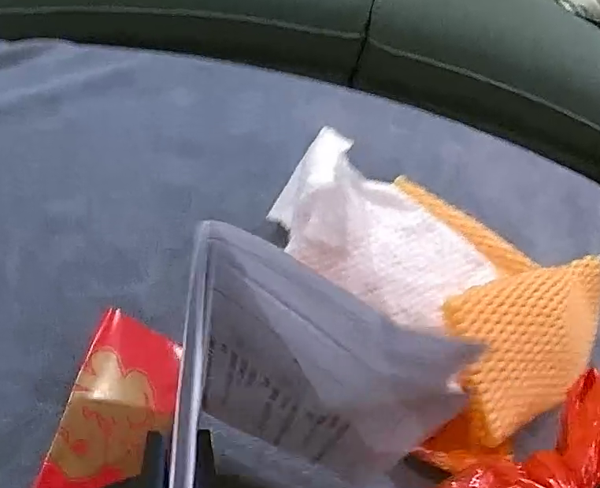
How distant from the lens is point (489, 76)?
29.96 inches

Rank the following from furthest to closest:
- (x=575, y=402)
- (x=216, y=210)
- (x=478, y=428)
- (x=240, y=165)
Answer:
(x=240, y=165) > (x=216, y=210) > (x=478, y=428) > (x=575, y=402)

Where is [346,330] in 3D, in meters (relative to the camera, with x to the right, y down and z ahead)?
(0.012, 0.022, 0.124)

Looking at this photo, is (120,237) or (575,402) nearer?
(575,402)

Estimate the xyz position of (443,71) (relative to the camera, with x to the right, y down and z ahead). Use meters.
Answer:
(0.254, -0.292, 0.766)

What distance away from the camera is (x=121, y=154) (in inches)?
11.36

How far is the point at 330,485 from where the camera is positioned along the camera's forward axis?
0.193 m

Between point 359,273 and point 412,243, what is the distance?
0.103ft

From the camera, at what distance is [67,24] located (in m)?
0.716

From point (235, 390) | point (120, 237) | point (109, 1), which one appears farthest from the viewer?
point (109, 1)

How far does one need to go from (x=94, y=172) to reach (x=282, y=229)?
0.119 metres

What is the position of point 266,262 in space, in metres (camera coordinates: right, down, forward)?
(-0.008, 0.004, 0.111)

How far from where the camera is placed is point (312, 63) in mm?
797

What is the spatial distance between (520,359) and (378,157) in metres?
0.176

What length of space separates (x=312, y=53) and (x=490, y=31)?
12.39 inches

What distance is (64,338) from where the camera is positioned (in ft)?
0.677

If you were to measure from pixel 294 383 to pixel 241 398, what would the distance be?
0.018 m

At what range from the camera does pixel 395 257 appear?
228mm

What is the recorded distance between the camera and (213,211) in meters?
0.273

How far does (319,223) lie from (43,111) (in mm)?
220

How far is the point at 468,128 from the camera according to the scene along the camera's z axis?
0.388 m

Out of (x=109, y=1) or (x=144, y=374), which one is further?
(x=109, y=1)

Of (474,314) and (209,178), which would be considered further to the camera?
(209,178)
